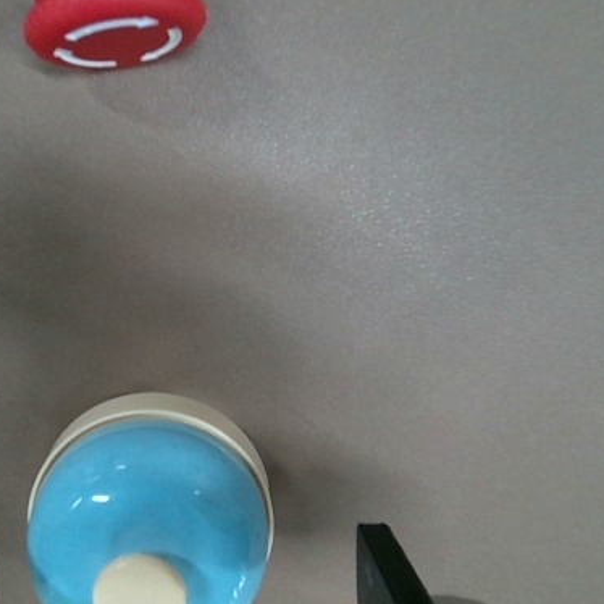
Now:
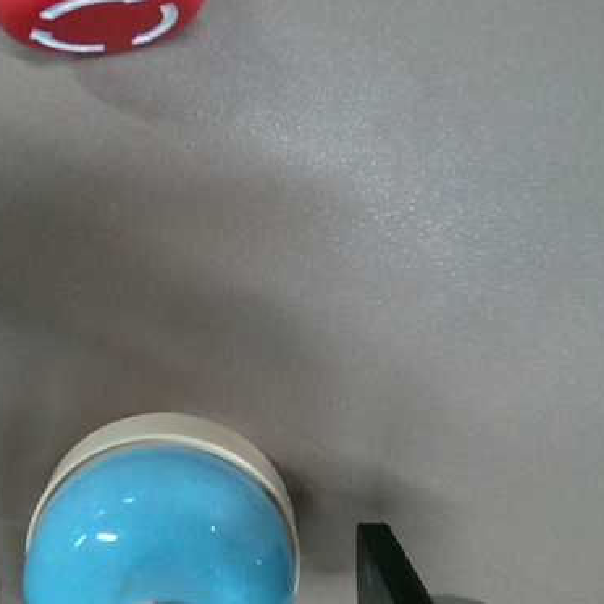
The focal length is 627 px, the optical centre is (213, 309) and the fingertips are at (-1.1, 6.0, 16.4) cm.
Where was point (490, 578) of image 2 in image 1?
[453, 544]
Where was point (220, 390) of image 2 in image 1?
[205, 372]
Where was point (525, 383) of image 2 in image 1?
[486, 363]
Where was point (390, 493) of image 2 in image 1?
[359, 466]
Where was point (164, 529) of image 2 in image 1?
[151, 491]
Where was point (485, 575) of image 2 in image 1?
[448, 541]
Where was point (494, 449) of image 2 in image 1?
[458, 424]
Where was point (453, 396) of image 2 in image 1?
[422, 375]
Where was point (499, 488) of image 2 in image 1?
[462, 460]
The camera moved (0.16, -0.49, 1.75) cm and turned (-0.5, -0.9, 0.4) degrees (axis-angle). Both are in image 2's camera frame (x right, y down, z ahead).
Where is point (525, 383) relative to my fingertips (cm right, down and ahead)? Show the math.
Match in image 1: (486, 363)
Lens distortion: small
With the camera's turn undone = (486, 363) rotated by (0.5, 0.9, -0.4) degrees = (498, 356)
Parallax in x = 498 - 525 = -27 px
Pixels from centre = 498 - 213 = 285 px
Depth = (focal length * move right - pixels from centre * move ahead) / parallax = (627 * 0.16 - 285 * 1.75) / (-27) = (100.32 - 498.75) / (-27) = -398.43 / (-27) = 14.8 cm
Right of the camera = (x - centre x) * depth / focal length = (525 - 213) * 14.8 / 627 = 7.4 cm
Down from the camera = (y - centre y) * depth / focal length = (383 - 309) * 14.8 / 627 = 1.7 cm
Offset = (right, down, depth) - fingertips = (7.4, 1.7, 14.8) - (-1.1, 6.0, 16.4) = (8.5, -4.3, -1.6) cm
Between the fingers? no
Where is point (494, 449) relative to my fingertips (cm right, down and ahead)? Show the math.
Match in image 1: (458, 424)
Lens distortion: small
With the camera's turn undone = (458, 424) rotated by (0.5, 0.9, -0.4) degrees = (470, 417)
Parallax in y = 417 - 449 = -32 px
Pixels from centre = 417 - 309 = 108 px
Depth = (focal length * move down - pixels from centre * move ahead) / parallax = (627 * (-0.49) - 108 * 1.75) / (-32) = (-307.23 - 189) / (-32) = -496.23 / (-32) = 15.5 cm
Right of the camera = (x - centre x) * depth / focal length = (494 - 213) * 15.5 / 627 = 6.9 cm
Down from the camera = (y - centre y) * depth / focal length = (449 - 309) * 15.5 / 627 = 3.5 cm
Offset = (right, down, depth) - fingertips = (6.9, 3.5, 15.5) - (-1.1, 6.0, 16.4) = (8.0, -2.5, -0.9) cm
Between the fingers? no
